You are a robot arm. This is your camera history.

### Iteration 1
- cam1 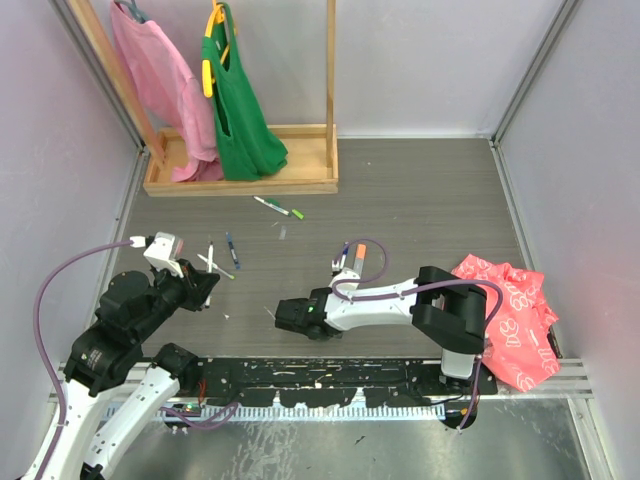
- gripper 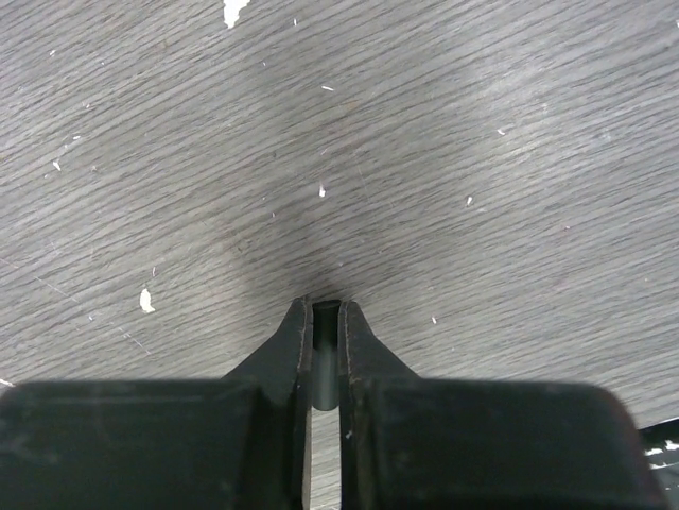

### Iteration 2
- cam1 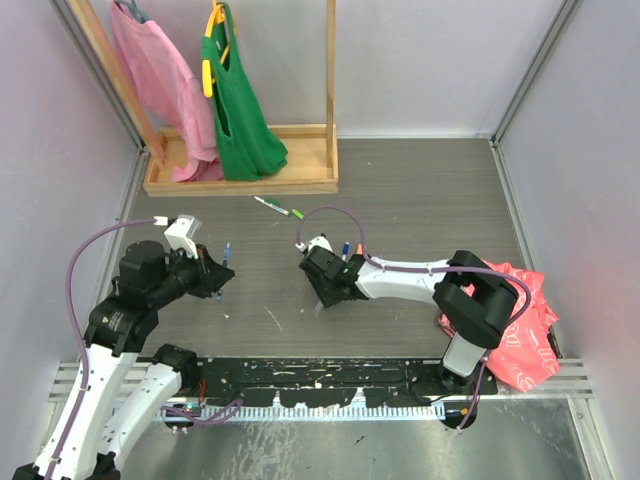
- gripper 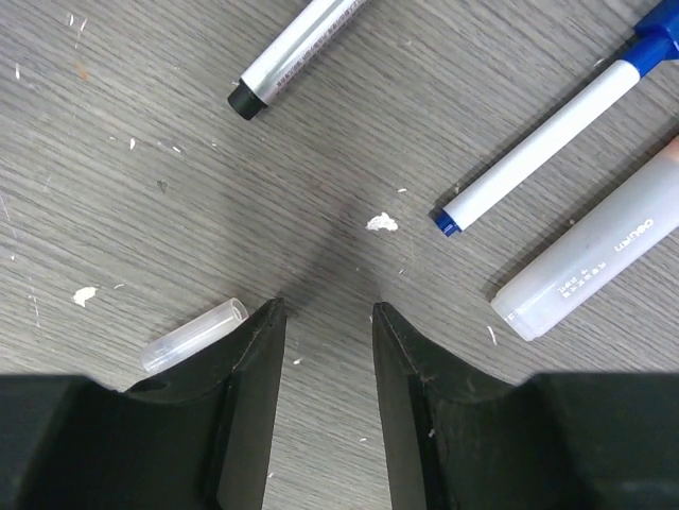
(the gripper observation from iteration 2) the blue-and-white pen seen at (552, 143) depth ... 127 millimeters
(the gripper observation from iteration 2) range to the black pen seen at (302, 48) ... 112 millimeters
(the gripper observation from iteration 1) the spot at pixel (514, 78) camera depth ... 128 millimeters
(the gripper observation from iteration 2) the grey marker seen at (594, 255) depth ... 136 millimeters
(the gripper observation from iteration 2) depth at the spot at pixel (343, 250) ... 145 millimeters
